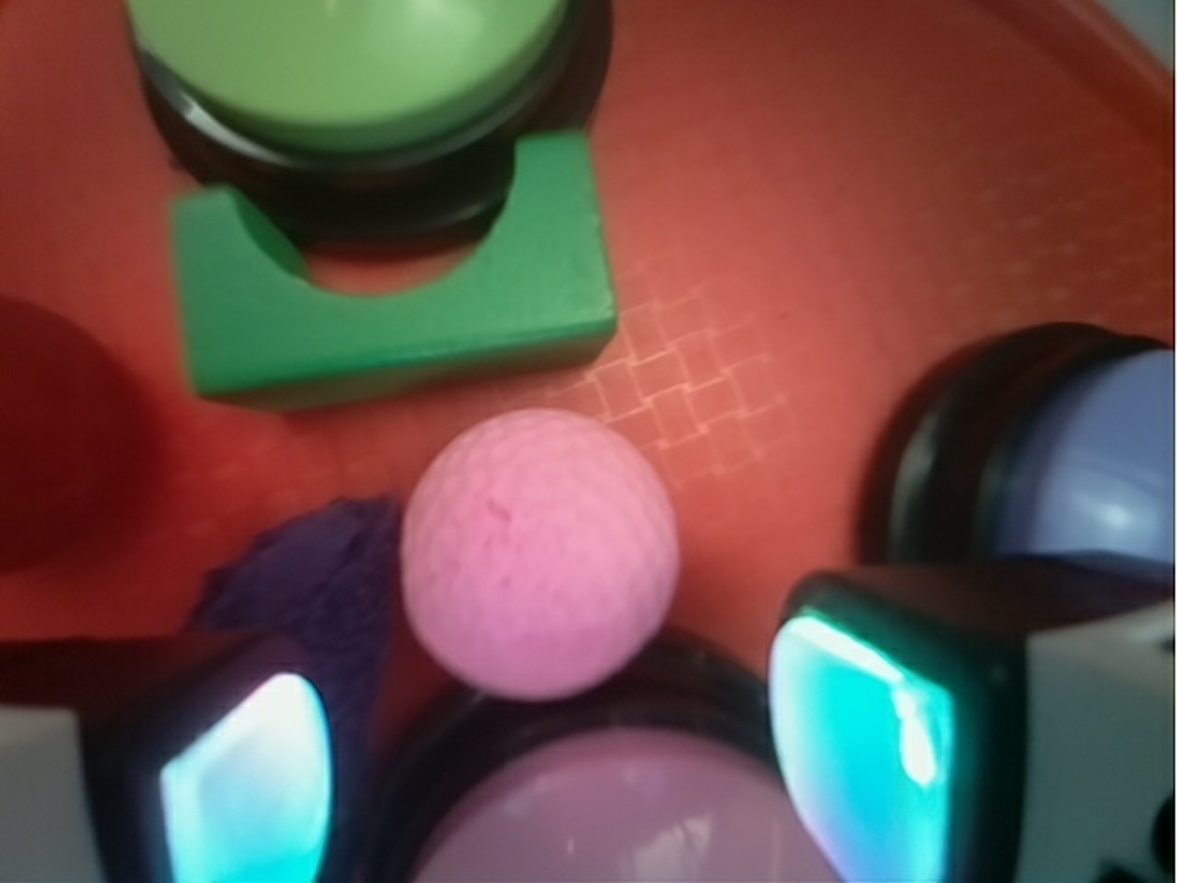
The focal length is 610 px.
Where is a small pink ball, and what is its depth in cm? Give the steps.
Position in the image: (541, 538)
Edge pixels: (539, 409), (539, 698)
Apparent size = 698 - 409 = 289 px
Real size ≈ 4.0 cm
Depth = focal length × real size / apparent size = 610 × 4.0 / 289 = 8.4 cm
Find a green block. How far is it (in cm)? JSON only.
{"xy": [276, 341], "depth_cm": 8.0}
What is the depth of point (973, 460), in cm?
9.5
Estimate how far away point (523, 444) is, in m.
0.08
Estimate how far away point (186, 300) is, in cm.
7.9
